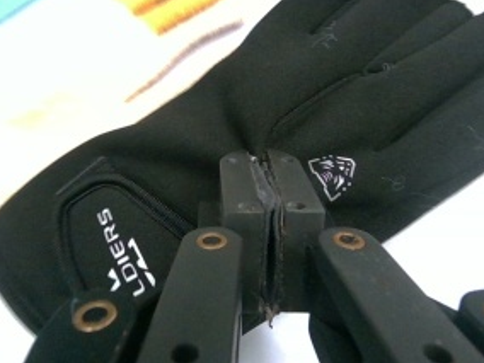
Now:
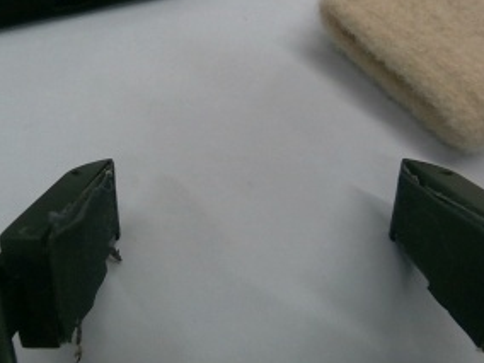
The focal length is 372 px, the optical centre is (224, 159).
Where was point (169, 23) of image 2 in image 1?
out of view
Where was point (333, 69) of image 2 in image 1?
out of view
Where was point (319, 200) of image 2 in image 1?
out of view
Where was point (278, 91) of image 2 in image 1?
out of view
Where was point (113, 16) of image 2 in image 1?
out of view
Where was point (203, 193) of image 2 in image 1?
out of view
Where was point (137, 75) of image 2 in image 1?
out of view
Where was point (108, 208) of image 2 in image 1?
on the gripper
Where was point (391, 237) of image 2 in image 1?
out of view
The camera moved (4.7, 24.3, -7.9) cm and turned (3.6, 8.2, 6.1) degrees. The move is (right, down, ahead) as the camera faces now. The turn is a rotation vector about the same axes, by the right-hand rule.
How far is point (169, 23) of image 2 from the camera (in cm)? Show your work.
Match in image 1: out of view, so can't triangulate
Depth by eye ~ 14.7 cm
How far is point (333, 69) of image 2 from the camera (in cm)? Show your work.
Match in image 1: out of view, so can't triangulate
Depth by eye ~ 13.5 cm
